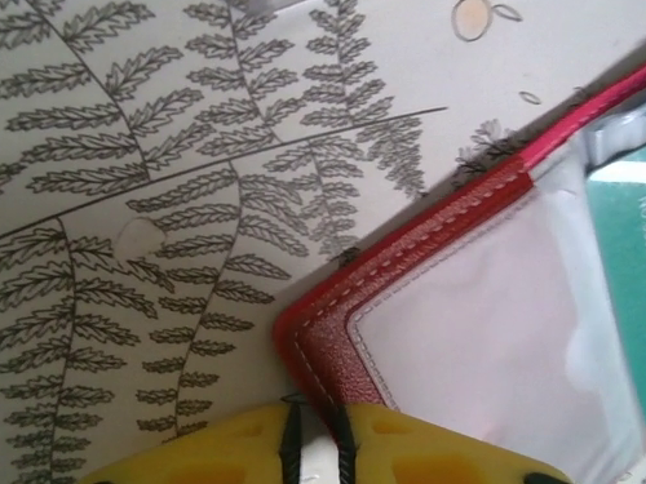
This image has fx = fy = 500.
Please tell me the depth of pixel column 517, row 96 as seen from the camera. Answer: Around 3.9 inches.
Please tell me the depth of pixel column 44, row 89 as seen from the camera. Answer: Around 2.5 inches.
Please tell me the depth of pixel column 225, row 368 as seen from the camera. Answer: Around 3.3 inches.
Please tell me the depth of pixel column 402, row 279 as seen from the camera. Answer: Around 3.6 inches.
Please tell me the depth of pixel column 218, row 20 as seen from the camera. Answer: Around 2.7 inches.
